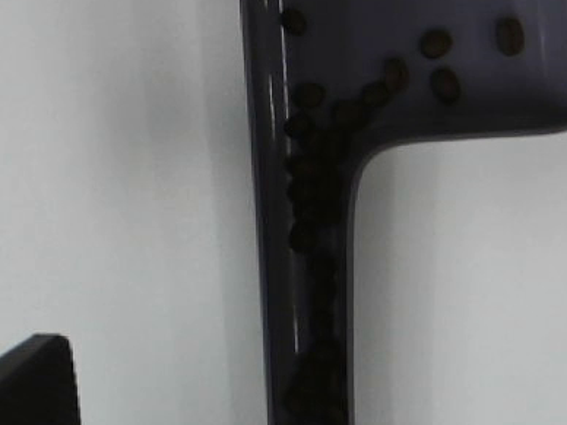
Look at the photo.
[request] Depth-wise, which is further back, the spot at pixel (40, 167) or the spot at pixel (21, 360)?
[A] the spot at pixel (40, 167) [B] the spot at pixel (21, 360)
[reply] [A]
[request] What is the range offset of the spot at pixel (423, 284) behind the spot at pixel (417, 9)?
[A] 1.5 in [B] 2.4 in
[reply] [A]
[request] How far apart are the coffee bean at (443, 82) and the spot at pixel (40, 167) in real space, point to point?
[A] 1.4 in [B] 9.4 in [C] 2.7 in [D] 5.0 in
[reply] [D]
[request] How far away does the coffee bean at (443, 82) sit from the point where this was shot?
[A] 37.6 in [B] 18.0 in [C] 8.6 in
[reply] [C]
